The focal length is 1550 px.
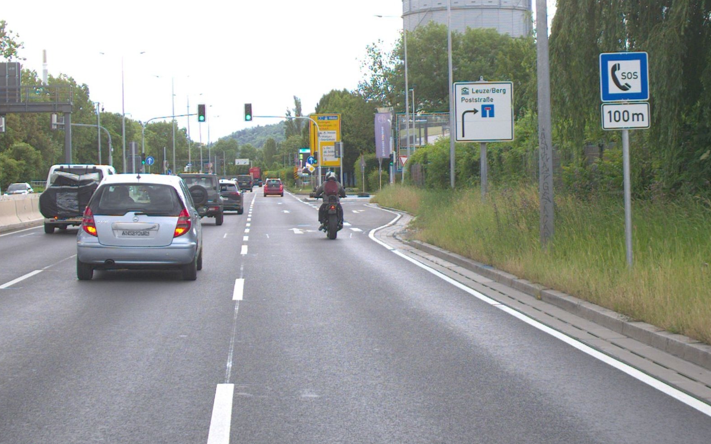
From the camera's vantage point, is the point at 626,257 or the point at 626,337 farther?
the point at 626,257

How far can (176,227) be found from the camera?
21799 mm

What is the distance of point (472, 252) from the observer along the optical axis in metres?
28.4

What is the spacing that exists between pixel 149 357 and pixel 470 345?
3.09m

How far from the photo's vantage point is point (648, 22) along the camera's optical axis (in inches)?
1136

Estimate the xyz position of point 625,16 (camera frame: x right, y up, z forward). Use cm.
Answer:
(460, 349, 2648)

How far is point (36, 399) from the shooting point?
10.8m

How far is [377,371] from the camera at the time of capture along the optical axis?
12447mm

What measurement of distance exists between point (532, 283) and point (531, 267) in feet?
3.23

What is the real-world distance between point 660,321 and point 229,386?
5201 millimetres

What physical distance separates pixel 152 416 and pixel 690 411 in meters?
3.55

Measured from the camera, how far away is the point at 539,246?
23277 millimetres

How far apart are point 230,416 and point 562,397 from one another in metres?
2.47

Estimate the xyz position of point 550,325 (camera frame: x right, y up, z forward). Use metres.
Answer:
(2.05, -1.07, 16.37)

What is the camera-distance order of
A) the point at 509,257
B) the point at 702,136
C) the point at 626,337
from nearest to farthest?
the point at 626,337 → the point at 509,257 → the point at 702,136

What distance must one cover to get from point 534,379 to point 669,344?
7.57 feet

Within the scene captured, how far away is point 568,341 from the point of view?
14701 mm

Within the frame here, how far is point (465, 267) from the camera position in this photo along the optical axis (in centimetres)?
2629

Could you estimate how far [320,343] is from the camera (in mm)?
14507

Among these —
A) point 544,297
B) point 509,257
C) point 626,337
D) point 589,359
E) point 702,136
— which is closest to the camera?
point 589,359

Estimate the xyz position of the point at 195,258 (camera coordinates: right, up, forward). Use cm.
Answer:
(-226, -51, 2190)

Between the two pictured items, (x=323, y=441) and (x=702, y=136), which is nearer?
(x=323, y=441)

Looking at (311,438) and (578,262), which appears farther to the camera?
(578,262)
